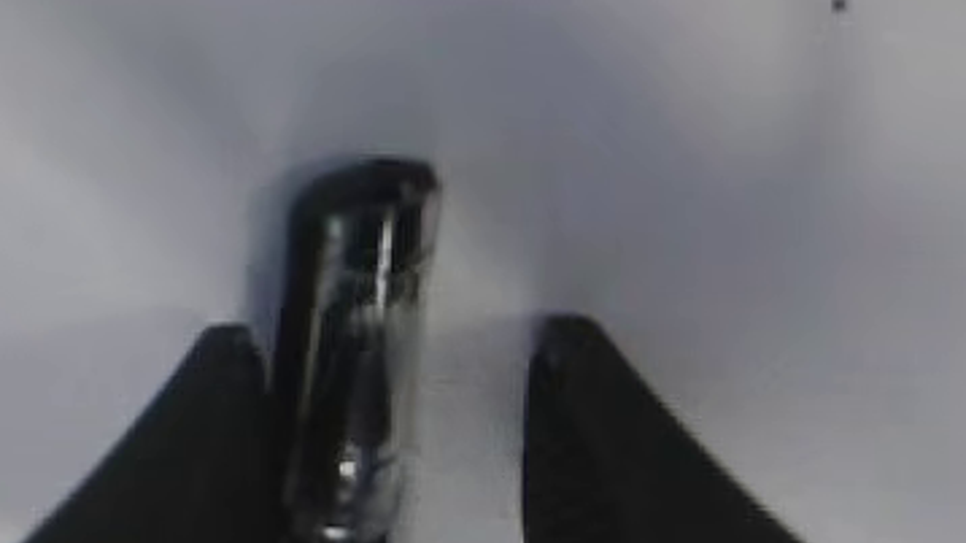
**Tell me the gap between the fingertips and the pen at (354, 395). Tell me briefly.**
The pen at (354, 395) sits 1 centimetre from the gripper's fingertips.

